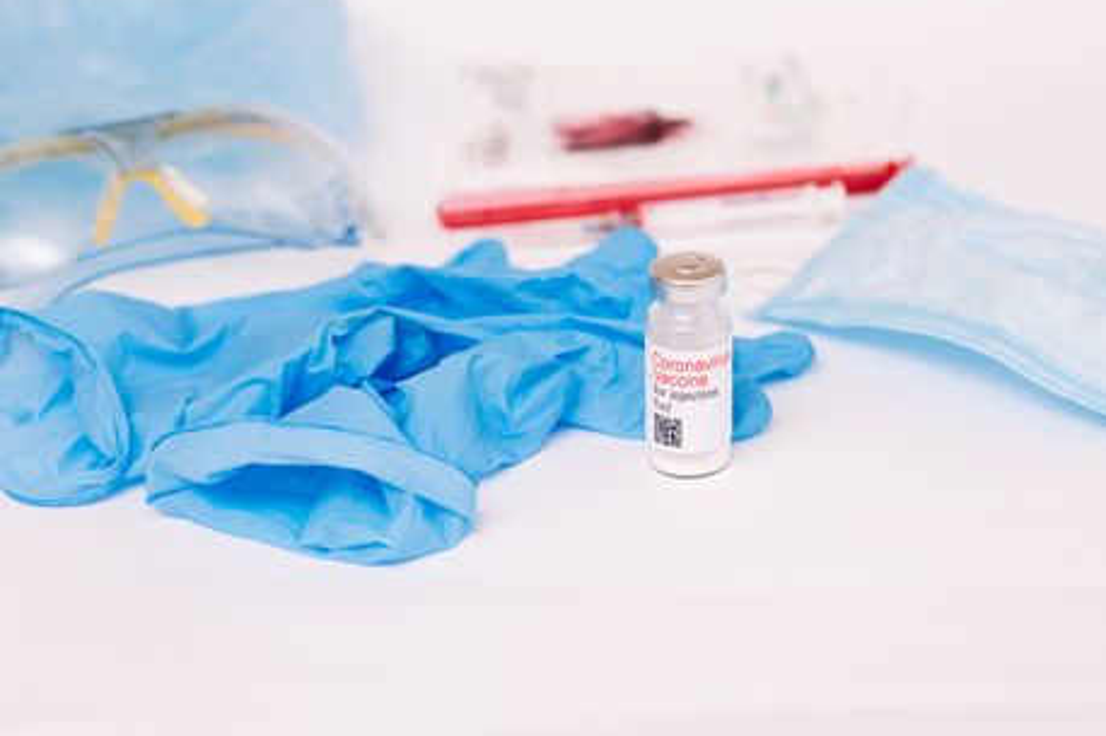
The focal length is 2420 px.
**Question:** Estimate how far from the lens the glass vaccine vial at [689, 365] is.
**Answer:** Maybe 61.1 cm.

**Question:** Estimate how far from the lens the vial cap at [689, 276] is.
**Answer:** Maybe 60.8 cm.

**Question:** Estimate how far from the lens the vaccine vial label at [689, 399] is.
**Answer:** Maybe 61.8 cm.

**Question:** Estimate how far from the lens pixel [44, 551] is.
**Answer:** Maybe 61.0 cm.

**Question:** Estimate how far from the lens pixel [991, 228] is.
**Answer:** Maybe 72.4 cm.

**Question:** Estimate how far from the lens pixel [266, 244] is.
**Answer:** Maybe 79.7 cm.

